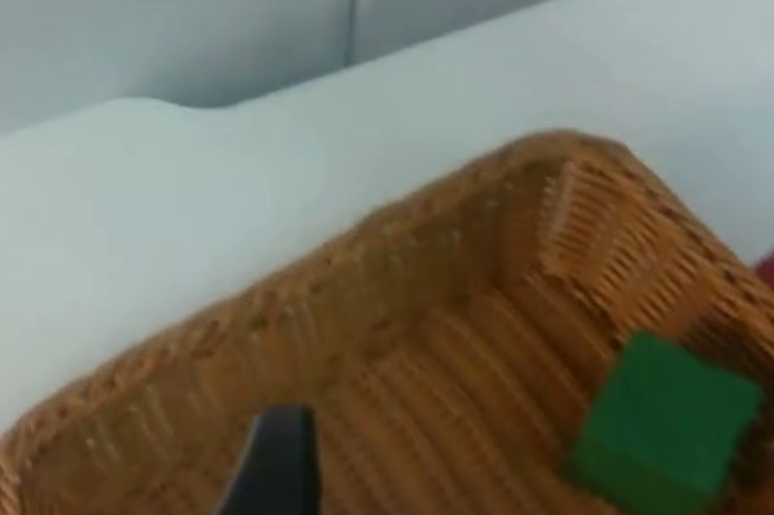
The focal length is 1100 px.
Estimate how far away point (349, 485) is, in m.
0.439
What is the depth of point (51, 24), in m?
0.506
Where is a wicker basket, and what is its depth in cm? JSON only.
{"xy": [449, 334], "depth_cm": 47.3}
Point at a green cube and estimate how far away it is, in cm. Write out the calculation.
Location: (670, 415)
Opposite edges: (626, 510), (697, 360)
Size in the image = √((697 - 626)² + (510 - 360)²) = 166 px
Real size ≈ 6.5 cm
Depth = focal length · real size / size in the image = 1100 · 6.5 / 166 = 43.1 cm
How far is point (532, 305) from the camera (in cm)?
48.0
